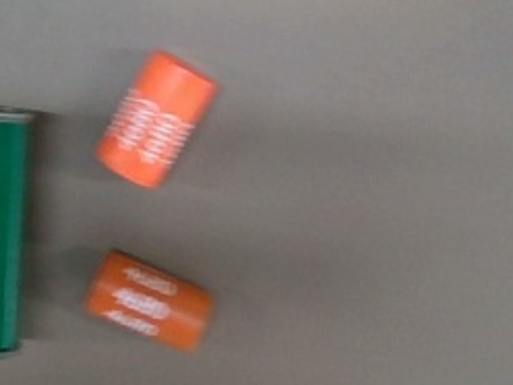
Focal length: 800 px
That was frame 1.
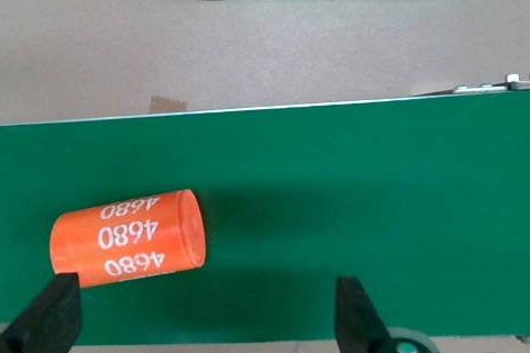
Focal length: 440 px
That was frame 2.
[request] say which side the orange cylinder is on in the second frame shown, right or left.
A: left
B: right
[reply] A: left
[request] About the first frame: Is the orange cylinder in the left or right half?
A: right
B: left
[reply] B: left
